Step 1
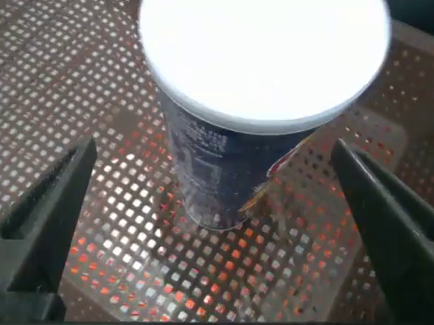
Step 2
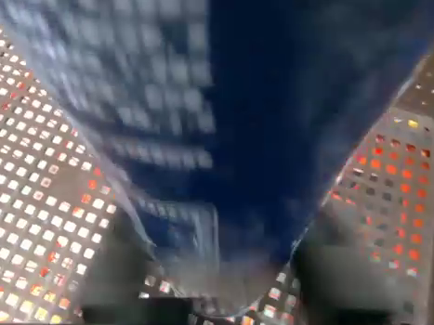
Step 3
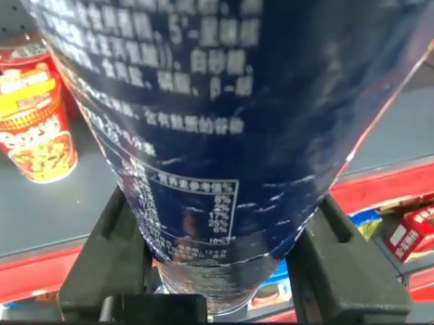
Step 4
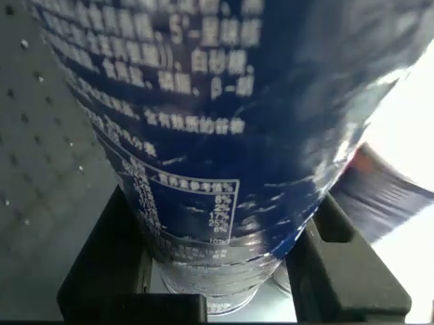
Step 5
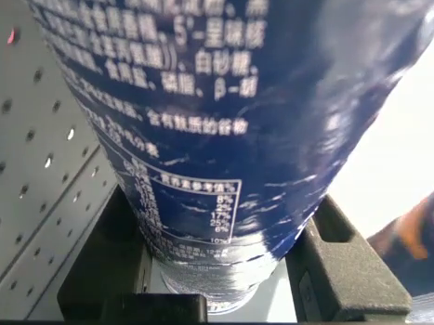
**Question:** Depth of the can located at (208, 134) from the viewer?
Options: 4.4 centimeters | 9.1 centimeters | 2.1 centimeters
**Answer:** 4.4 centimeters

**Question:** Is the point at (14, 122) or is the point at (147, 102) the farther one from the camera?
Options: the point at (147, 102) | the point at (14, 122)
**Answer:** the point at (14, 122)

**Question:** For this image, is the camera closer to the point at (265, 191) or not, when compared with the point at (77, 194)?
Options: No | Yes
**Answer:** Yes

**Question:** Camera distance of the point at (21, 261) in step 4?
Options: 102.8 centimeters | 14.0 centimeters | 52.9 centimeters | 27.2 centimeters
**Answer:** 27.2 centimeters

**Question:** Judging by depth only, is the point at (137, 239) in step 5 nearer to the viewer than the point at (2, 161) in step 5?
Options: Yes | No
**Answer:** Yes

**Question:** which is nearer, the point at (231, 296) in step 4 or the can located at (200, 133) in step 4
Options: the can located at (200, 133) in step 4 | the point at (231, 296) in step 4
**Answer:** the can located at (200, 133) in step 4

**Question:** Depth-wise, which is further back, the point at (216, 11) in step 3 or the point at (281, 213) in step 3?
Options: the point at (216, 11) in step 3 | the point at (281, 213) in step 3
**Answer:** the point at (281, 213) in step 3

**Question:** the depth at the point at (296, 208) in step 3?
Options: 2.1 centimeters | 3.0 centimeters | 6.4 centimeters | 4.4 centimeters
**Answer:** 6.4 centimeters

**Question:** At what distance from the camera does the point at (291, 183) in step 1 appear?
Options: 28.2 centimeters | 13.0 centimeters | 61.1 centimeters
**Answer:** 28.2 centimeters

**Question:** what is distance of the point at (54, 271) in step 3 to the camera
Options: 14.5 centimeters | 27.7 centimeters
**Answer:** 27.7 centimeters

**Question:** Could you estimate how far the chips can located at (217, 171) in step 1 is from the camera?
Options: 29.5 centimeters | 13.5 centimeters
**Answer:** 13.5 centimeters

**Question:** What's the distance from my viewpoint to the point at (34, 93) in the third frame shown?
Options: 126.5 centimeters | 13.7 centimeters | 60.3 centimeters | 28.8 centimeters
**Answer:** 28.8 centimeters

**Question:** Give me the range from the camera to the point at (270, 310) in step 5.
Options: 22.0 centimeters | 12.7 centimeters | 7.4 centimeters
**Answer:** 22.0 centimeters

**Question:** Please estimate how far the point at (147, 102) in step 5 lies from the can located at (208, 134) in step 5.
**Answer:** 1.0 centimeters.

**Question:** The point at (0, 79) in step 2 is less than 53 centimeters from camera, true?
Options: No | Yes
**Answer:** Yes

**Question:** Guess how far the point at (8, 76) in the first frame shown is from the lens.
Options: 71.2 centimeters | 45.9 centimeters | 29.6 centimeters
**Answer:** 29.6 centimeters

